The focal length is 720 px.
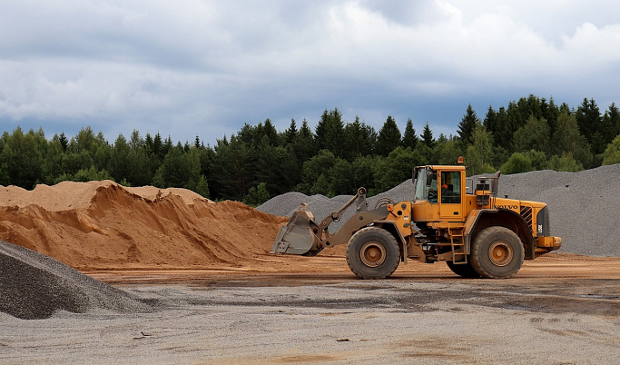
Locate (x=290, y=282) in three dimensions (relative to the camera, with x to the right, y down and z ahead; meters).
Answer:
(-0.50, 2.54, 18.11)

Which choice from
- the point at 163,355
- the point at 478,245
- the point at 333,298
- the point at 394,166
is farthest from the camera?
the point at 394,166

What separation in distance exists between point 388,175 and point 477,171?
9.96 metres

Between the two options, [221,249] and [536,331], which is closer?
[536,331]

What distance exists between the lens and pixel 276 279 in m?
19.3

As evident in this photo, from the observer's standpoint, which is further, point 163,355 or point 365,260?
point 365,260

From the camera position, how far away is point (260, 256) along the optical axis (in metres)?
28.4

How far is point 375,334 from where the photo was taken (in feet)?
32.1

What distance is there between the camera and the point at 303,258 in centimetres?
2889

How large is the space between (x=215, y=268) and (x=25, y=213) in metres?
6.90

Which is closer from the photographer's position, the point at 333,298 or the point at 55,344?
the point at 55,344

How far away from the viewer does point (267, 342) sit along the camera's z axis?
9102 mm

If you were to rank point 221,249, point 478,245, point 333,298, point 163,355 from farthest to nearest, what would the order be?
point 221,249
point 478,245
point 333,298
point 163,355

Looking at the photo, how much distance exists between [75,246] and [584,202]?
22.9 m

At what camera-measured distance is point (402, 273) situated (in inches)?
819

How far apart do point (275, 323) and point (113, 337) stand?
91.9 inches

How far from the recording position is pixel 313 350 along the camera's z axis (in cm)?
859

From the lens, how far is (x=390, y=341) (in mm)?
9227

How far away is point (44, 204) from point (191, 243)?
225 inches

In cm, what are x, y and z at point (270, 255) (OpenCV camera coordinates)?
(-161, 295, 2895)

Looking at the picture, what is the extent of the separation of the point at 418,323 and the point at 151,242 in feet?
53.8

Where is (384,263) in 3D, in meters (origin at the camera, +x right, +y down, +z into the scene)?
(1.84, 2.01, 17.69)

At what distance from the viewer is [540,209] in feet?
60.0
